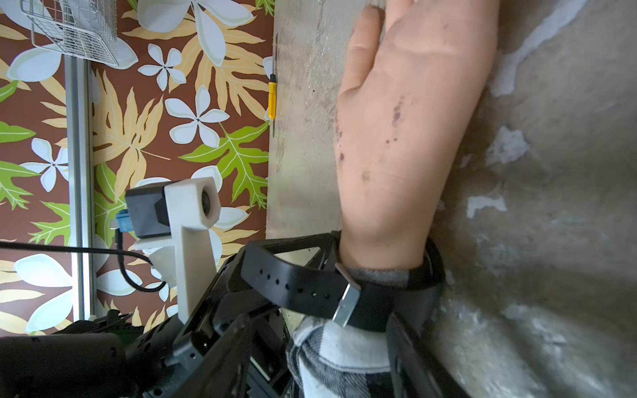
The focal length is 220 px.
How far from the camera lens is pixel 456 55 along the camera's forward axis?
0.078 m

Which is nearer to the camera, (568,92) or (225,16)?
(568,92)

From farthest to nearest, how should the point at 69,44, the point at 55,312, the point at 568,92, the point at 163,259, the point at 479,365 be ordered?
the point at 55,312 → the point at 69,44 → the point at 163,259 → the point at 479,365 → the point at 568,92

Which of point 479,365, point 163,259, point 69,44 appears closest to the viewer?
point 479,365

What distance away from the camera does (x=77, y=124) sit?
479 mm

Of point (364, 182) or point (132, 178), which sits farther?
point (132, 178)

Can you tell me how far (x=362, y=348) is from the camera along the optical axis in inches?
3.97

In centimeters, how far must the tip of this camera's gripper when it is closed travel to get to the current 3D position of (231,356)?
3.6

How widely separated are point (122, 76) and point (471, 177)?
715mm

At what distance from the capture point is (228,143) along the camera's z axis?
62.0cm

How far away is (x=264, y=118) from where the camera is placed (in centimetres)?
64.9

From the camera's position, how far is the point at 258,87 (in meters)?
0.633

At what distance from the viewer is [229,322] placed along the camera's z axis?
12.4 cm

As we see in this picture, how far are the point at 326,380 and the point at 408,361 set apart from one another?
48 millimetres

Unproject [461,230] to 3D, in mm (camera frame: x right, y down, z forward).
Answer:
(68, 14, 105)

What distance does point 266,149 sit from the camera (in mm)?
661

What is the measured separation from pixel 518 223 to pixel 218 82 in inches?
26.74

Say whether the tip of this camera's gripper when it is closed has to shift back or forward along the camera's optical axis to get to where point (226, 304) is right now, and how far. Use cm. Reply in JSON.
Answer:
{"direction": "forward", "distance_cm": 3.9}

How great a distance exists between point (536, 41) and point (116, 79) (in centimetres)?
72.3

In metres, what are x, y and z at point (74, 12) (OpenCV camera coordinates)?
(-0.402, -0.287, 0.370)

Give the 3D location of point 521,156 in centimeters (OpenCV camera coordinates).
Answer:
(7.7, -1.5, 8.4)

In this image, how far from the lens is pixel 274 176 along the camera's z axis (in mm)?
524

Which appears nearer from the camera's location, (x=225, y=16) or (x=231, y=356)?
(x=231, y=356)

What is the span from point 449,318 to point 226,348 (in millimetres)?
103

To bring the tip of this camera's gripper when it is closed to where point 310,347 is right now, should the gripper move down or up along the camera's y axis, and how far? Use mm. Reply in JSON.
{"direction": "down", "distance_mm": 18}

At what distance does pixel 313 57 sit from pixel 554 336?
12.64 inches

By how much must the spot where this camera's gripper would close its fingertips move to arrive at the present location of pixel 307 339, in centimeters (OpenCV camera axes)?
(-0.5, 1.5, 1.5)
